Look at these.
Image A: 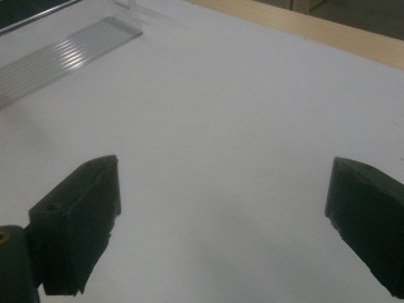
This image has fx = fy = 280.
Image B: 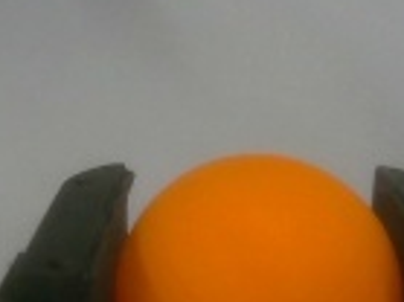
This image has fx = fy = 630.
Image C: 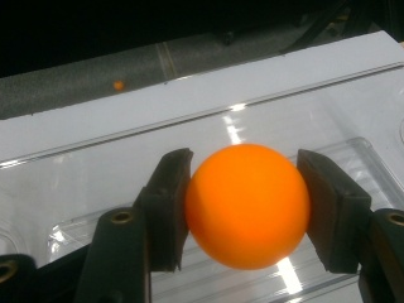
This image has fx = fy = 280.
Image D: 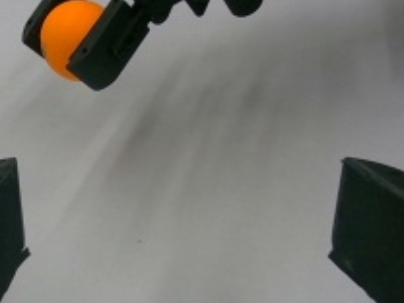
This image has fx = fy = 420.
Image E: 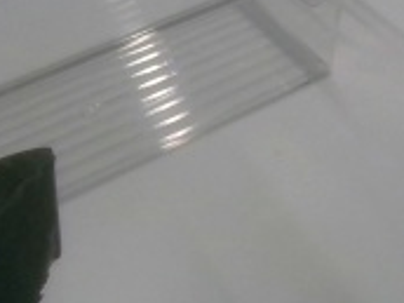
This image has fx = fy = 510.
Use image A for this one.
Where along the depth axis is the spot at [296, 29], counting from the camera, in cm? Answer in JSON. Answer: {"result_cm": 39.5}
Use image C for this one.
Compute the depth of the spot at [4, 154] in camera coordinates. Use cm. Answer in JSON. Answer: {"result_cm": 23.5}
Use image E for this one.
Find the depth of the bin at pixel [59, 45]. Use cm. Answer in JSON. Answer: {"result_cm": 29.0}
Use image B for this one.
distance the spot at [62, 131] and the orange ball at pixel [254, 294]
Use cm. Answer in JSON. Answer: {"result_cm": 11.8}
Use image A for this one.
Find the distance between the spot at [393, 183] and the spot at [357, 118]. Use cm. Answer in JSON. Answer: {"result_cm": 20.1}
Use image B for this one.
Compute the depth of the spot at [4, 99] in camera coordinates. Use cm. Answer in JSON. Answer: {"result_cm": 18.1}
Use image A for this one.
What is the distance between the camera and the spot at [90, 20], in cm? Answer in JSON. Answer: {"result_cm": 42.6}
